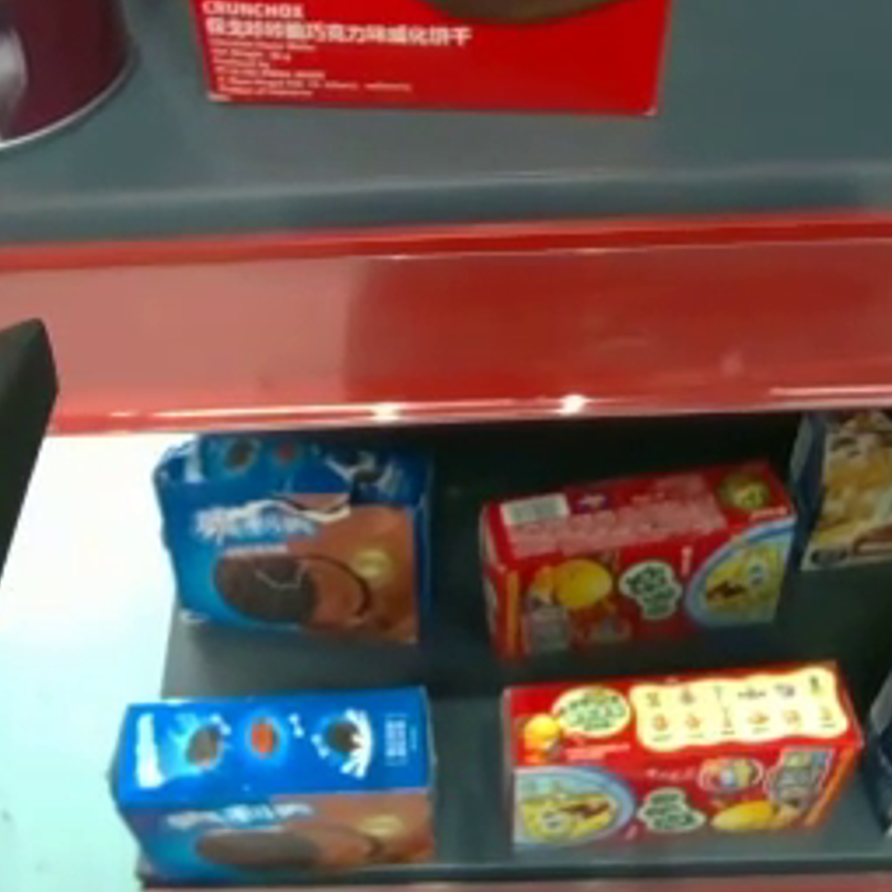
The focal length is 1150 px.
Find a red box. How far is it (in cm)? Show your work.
Pixel: (652, 757)
Edges: (511, 768), (860, 742)
Span in pixels = sqrt((860 - 511)^2 + (768 - 742)^2) = 350 px
Real span ≈ 14.1 cm
Depth = focal length * real span / span in pixels = 1150 * 14.1 / 350 = 46.3 cm
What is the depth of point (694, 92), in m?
0.235
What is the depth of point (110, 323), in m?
0.218
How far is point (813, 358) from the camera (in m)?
0.223
